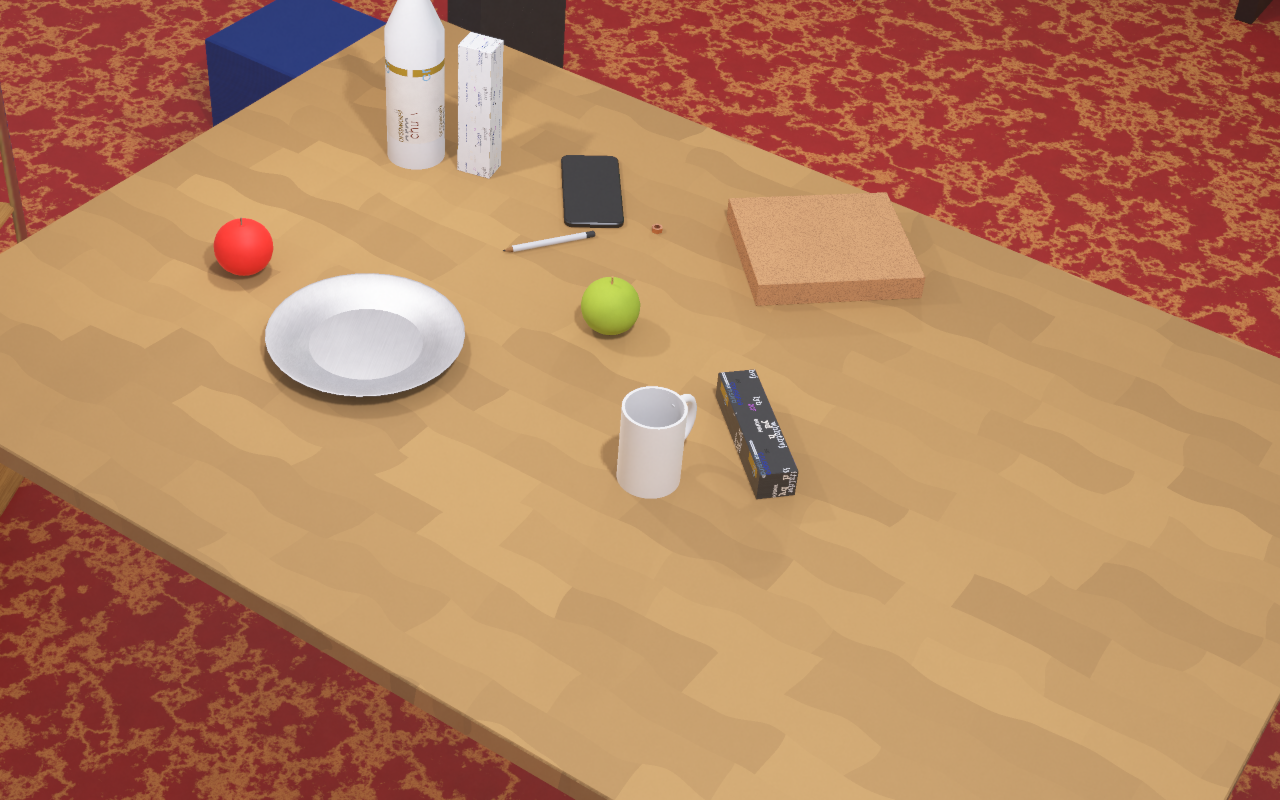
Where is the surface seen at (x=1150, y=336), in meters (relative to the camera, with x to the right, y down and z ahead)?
(0.626, -0.078, 2.305)

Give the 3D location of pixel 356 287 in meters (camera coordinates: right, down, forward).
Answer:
(-0.340, -0.135, 2.253)

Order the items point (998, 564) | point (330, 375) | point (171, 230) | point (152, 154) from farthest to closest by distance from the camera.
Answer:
point (152, 154), point (171, 230), point (330, 375), point (998, 564)

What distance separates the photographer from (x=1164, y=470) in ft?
6.944

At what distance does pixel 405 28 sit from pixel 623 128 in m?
0.370

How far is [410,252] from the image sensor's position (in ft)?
7.672

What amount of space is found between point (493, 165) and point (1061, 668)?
1.032 m

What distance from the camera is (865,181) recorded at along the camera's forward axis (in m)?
3.898

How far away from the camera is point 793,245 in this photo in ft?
7.698

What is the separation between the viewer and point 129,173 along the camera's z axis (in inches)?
147.54

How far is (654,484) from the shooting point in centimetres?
201.3

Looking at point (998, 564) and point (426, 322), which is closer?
point (998, 564)

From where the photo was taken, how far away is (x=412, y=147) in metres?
2.457

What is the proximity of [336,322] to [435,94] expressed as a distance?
0.376 meters

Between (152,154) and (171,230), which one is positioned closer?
(171,230)

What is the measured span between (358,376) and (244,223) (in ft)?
0.861

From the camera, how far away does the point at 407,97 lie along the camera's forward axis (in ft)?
7.902

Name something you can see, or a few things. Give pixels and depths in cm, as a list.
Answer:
- phone (591, 191): 245.2 cm
- pen (551, 241): 236.4 cm
